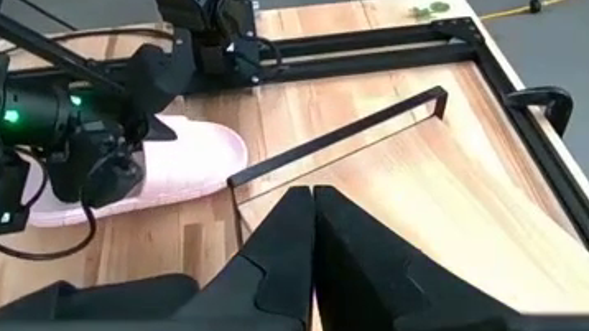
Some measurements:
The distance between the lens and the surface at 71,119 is 16.9 inches.
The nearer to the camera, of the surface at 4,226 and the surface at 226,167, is the surface at 4,226.
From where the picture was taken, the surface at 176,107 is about 28.5 inches away.
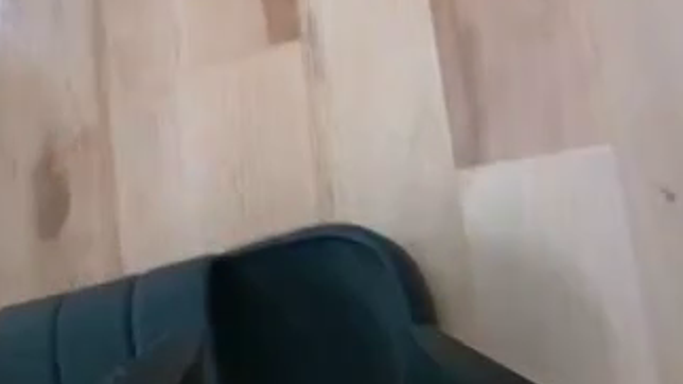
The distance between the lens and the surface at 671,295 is 8.0 inches.
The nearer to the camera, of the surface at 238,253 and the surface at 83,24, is the surface at 238,253.
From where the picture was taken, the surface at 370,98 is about 9.5 inches away.
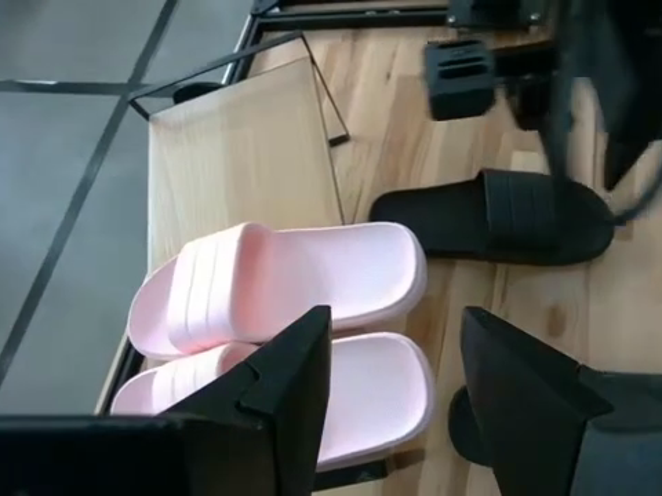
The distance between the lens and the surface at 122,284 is 71.4 inches.
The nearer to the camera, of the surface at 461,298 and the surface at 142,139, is the surface at 461,298.
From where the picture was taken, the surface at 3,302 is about 77.3 inches away.
